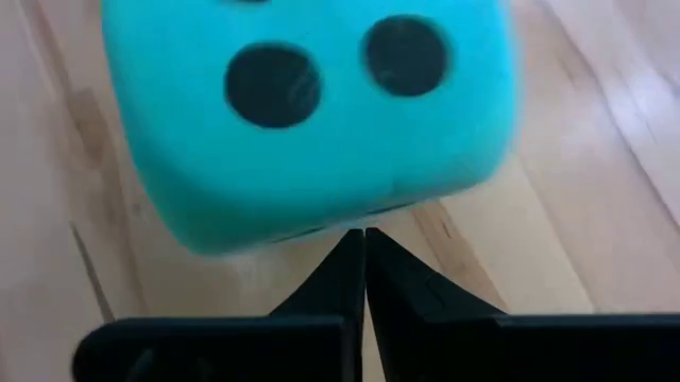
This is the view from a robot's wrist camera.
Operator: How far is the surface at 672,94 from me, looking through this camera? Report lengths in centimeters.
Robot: Roughly 16.5cm
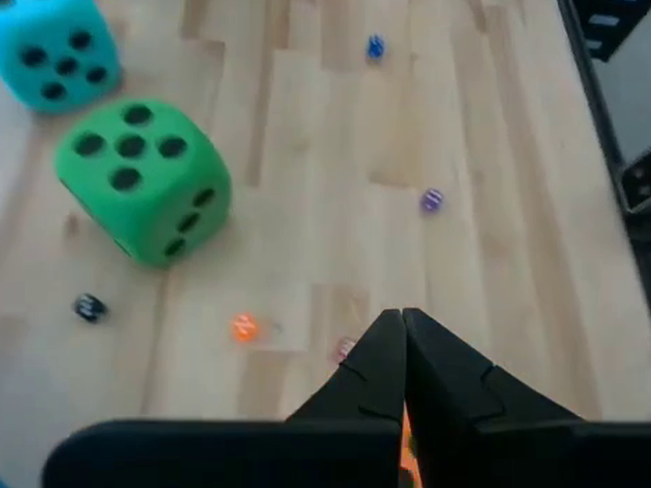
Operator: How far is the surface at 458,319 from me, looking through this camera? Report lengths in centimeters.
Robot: Roughly 32.6cm
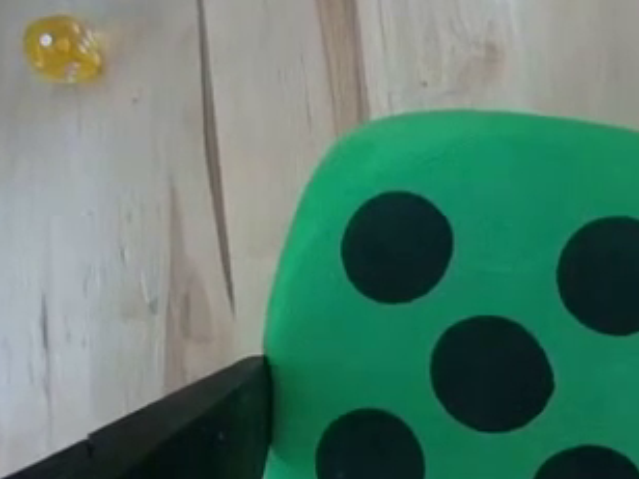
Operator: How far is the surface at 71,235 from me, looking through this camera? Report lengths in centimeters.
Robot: Roughly 20.6cm
